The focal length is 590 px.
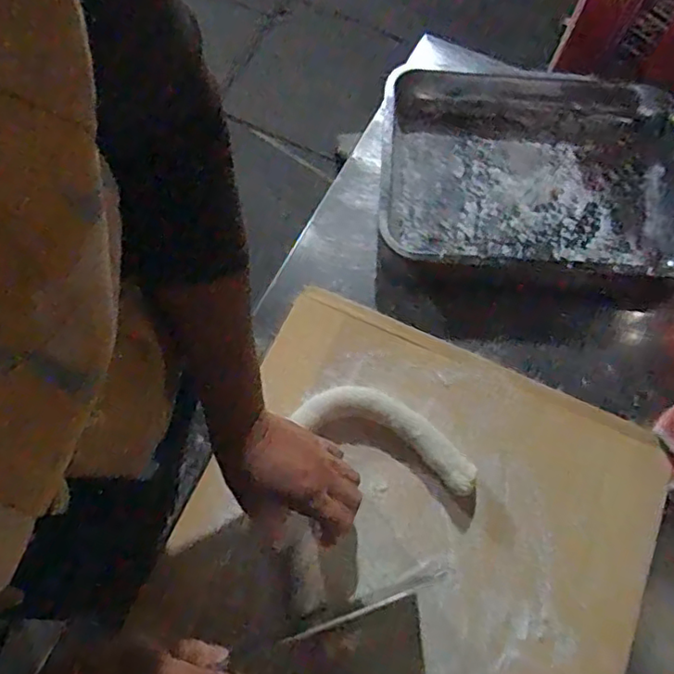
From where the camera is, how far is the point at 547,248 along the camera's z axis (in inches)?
25.26

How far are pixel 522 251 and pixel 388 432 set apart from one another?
0.847ft

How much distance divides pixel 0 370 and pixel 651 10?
78.2 centimetres

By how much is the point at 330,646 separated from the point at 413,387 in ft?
0.765

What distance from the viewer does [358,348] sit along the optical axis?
595mm

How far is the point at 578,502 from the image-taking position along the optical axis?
0.537 m

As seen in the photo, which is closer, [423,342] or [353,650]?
[353,650]

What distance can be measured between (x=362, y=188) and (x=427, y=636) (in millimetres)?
457

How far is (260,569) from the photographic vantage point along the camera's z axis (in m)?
0.527

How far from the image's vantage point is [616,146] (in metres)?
0.676

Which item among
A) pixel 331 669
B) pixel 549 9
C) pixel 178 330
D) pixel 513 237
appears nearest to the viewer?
pixel 178 330

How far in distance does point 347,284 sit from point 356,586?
0.304 meters

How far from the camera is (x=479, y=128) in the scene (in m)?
0.692

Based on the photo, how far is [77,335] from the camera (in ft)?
0.681

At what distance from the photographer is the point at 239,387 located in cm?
45.2

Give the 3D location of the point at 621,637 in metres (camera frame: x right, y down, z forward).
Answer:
(0.234, 0.245, 0.491)

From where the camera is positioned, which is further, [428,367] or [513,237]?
[513,237]

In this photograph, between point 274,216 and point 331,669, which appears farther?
point 274,216

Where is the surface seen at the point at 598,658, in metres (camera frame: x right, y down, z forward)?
(0.213, 0.260, 0.487)

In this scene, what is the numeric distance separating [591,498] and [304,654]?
0.929ft

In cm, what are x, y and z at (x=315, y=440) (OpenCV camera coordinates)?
(-1.8, 8.8, 51.2)

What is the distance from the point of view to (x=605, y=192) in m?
0.664

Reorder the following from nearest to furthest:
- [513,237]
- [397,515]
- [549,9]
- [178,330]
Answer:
[178,330] < [397,515] < [513,237] < [549,9]
